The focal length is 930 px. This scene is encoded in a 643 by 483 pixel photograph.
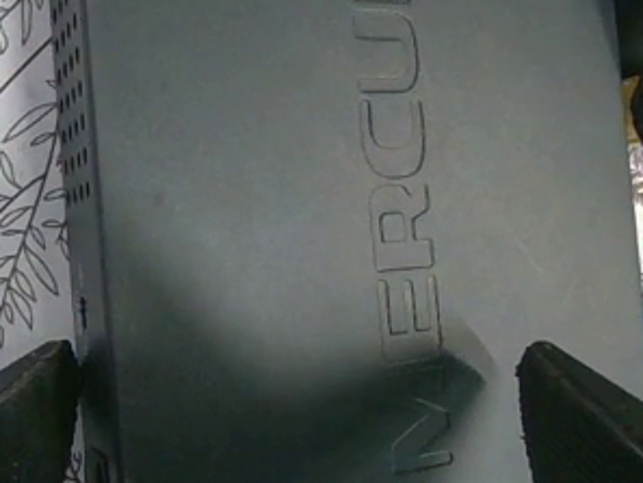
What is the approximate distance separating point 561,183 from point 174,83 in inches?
2.85

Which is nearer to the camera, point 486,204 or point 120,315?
point 120,315

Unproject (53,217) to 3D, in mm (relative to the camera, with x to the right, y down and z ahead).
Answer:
(-44, -4, 153)

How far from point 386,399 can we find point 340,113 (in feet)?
0.152

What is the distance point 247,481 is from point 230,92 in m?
0.059

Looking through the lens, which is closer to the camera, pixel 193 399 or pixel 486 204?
pixel 193 399

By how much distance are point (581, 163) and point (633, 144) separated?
44 millimetres

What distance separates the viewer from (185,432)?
5.33 inches

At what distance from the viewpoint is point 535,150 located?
0.165m

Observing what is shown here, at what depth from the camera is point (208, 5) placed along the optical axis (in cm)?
14.1

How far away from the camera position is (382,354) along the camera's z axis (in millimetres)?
150

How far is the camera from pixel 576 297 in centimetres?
16.8

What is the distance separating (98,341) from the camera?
0.136 metres

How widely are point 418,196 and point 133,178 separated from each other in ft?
0.157

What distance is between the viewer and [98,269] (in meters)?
0.133

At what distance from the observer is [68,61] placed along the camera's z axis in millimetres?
142

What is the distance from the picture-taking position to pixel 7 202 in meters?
0.150

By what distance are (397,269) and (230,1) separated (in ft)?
0.164

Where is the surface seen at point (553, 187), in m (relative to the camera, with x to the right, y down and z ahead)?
(0.041, -0.010, 0.166)

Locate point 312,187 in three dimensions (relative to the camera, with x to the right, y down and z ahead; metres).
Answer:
(-0.001, -0.008, 0.146)
